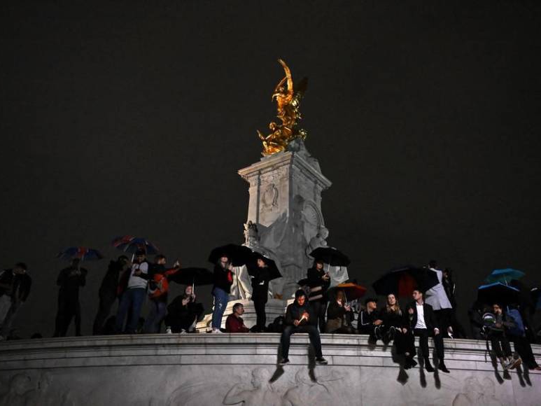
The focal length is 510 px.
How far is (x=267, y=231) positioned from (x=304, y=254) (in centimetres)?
179

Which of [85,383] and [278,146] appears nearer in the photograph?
[85,383]

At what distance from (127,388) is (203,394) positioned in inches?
51.4

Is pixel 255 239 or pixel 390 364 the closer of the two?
pixel 390 364

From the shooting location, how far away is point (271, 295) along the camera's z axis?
18.9m

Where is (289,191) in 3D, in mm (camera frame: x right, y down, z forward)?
(820, -497, 21876)

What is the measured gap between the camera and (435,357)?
8837mm

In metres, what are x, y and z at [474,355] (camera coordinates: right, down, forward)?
(3.66, 2.74, 9.00)

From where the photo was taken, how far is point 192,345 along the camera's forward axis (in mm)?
8626

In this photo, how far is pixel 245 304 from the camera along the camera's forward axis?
17813 mm

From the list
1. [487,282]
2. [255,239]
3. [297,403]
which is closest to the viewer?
[297,403]

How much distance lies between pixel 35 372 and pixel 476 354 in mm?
7734

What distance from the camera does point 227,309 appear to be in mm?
17501

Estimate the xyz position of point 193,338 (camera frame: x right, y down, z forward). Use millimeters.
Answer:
(-1298, 2289, 8625)

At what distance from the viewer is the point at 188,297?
34.0ft

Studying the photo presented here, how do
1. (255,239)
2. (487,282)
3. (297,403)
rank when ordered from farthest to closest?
(255,239) > (487,282) > (297,403)

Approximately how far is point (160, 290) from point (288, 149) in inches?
562

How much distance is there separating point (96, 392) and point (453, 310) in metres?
7.36

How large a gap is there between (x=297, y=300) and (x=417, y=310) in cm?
214

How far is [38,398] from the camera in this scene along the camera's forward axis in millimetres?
8643

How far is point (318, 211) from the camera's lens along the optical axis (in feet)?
76.5

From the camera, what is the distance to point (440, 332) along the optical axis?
870cm
